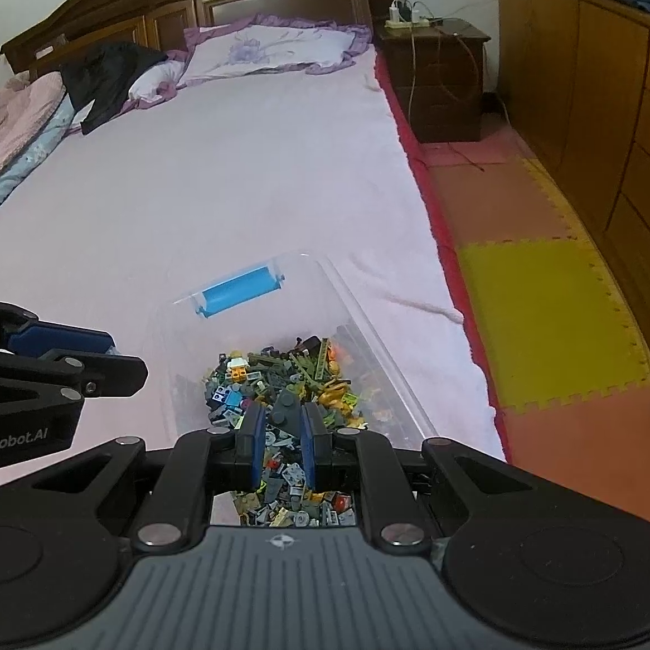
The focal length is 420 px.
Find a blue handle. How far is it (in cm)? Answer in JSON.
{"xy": [239, 291], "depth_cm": 45.2}
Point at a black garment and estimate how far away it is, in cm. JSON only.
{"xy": [106, 75], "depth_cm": 144.7}
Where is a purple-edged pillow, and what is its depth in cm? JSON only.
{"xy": [279, 51], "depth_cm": 142.7}
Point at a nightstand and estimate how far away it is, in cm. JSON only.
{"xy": [440, 75], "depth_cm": 139.9}
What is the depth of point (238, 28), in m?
1.51
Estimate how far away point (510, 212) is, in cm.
131.4
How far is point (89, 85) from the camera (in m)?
1.50
